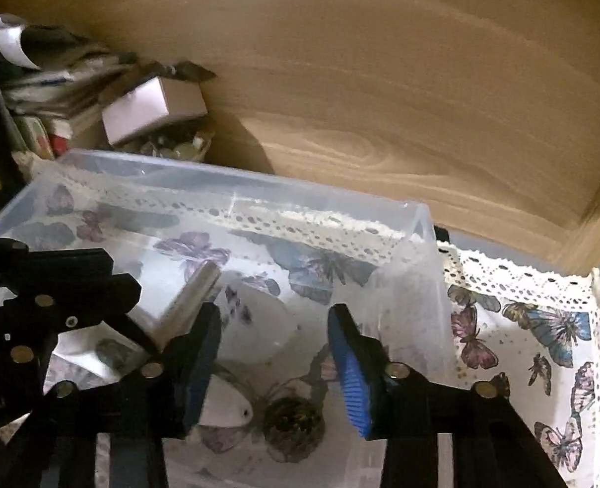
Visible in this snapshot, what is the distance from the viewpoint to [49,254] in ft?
0.324

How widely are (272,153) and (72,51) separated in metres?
0.239

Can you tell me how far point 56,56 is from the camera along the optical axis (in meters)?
0.177

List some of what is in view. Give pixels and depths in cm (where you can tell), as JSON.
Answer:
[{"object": "small white box", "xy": [154, 108], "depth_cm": 20.2}, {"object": "butterfly cloth", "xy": [529, 331]}, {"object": "metal cylinder", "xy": [194, 299]}, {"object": "pine cone", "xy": [293, 426], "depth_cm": 13.4}, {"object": "clear plastic bin", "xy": [231, 187]}, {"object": "wooden back wall", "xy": [430, 83], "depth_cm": 21.1}]

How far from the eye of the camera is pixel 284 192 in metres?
0.176

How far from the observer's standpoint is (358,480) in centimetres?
12.3

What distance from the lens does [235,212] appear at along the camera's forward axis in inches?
9.41

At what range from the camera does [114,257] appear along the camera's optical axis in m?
0.202

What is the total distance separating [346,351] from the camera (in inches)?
3.58

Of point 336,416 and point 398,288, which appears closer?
point 336,416

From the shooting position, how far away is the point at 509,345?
187 millimetres

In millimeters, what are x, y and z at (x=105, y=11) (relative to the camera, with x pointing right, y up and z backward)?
(-195, 244, -200)

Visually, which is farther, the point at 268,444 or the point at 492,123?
the point at 492,123

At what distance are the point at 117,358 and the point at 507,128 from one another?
0.335 meters

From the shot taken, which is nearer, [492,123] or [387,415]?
[387,415]

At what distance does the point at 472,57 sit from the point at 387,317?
21.2cm

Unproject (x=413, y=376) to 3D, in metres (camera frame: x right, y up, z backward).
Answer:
(0.032, -0.036, -0.075)

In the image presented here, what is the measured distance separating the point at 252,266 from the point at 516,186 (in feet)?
0.860
